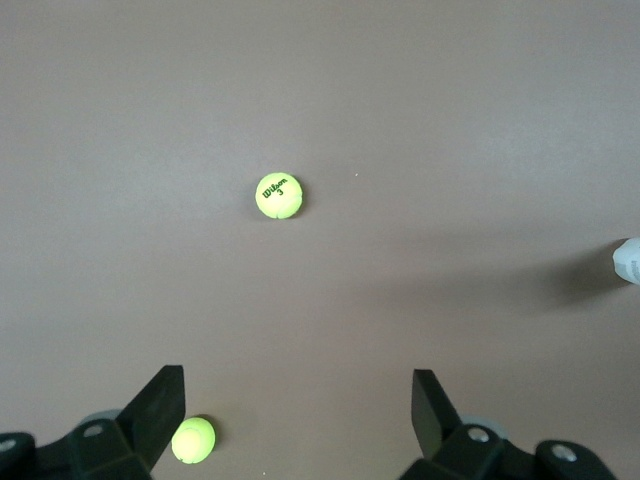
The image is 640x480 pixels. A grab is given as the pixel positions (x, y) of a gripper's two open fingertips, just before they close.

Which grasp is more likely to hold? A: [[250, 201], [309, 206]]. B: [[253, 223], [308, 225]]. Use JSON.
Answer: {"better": "A", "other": "slips"}

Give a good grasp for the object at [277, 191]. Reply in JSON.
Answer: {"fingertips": [[277, 224], [283, 167]]}

